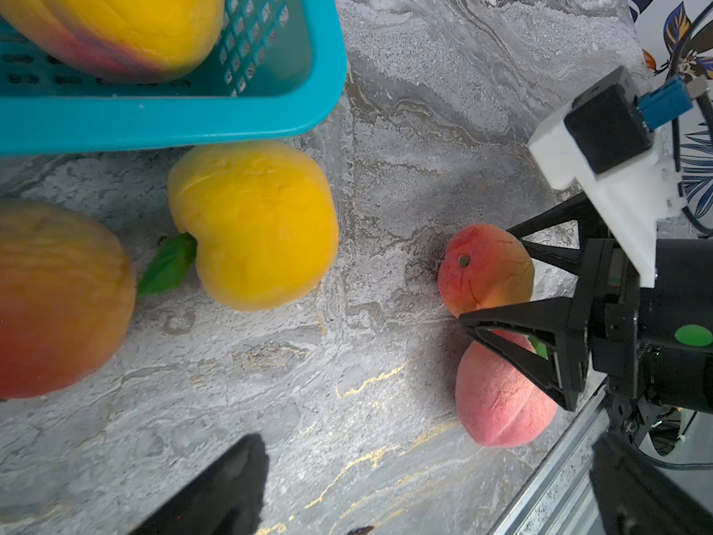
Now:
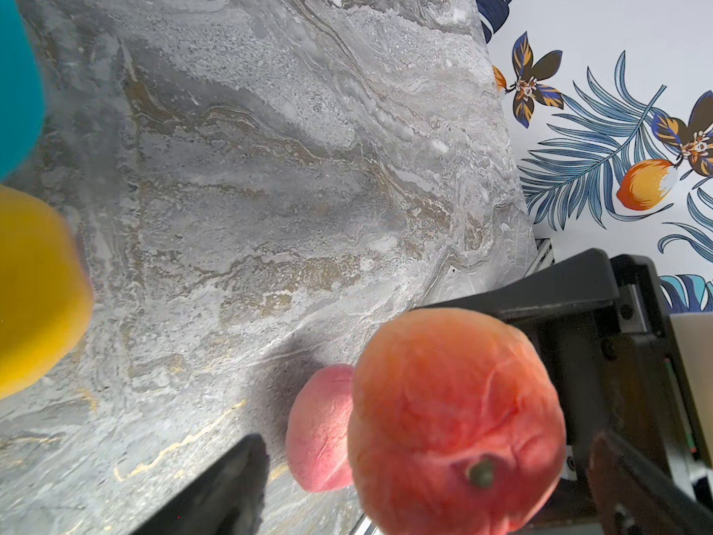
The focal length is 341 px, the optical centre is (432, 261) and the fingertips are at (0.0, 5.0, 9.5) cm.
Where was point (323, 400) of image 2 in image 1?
[492, 357]
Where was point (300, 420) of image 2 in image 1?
[470, 375]
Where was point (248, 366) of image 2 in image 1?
[424, 323]
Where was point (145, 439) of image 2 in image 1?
[354, 368]
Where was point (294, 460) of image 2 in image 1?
[467, 411]
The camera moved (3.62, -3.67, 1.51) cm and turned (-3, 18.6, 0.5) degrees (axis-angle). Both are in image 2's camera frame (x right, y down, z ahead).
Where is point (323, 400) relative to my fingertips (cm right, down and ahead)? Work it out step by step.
Match in image 1: (492, 357)
Lens distortion: small
With the camera's turn undone = (492, 357) rotated by (3, -18.6, -0.5) degrees = (381, 337)
Shift in y = 337 - 400 = -63 px
Pixels from centre = 337 - 261 = 76 px
Depth = (focal length · move down - pixels from centre · move ahead) / shift = (341 · (-3.67) - 76 · 1.51) / (-63) = (-1251.47 - 114.76) / (-63) = -1366.23 / (-63) = 21.7 cm
Right of the camera ≈ -6.9 cm
Down from the camera ≈ 8.3 cm
From the fingertips = (right, down, depth) - fingertips = (-6.9, 8.3, 21.7) - (0.0, 5.0, 9.5) = (-6.9, 3.3, 12.2) cm
Between the fingers? no
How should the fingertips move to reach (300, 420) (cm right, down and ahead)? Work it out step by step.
Match in image 1: (470, 375)
Lens distortion: small
With the camera's turn undone = (470, 375) rotated by (3, -18.6, -0.5) degrees = (359, 357)
Shift in y = 357 - 420 = -63 px
Pixels from centre = 357 - 261 = 96 px
Depth = (focal length · move down - pixels from centre · move ahead) / shift = (341 · (-3.67) - 96 · 1.51) / (-63) = (-1251.47 - 144.96) / (-63) = -1396.43 / (-63) = 22.2 cm
Right of the camera ≈ -8.6 cm
Down from the camera ≈ 9.7 cm
From the fingertips = (right, down, depth) - fingertips = (-8.6, 9.7, 22.2) - (0.0, 5.0, 9.5) = (-8.6, 4.7, 12.7) cm
Between the fingers? no
